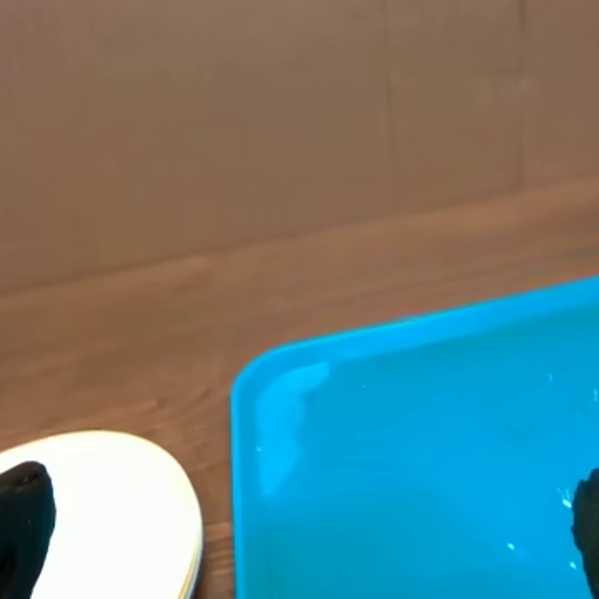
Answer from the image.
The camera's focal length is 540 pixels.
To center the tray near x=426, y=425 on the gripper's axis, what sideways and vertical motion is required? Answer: The gripper should go 6.6 cm right and 13.9 cm down.
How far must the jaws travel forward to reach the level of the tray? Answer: It's 19.0 cm.
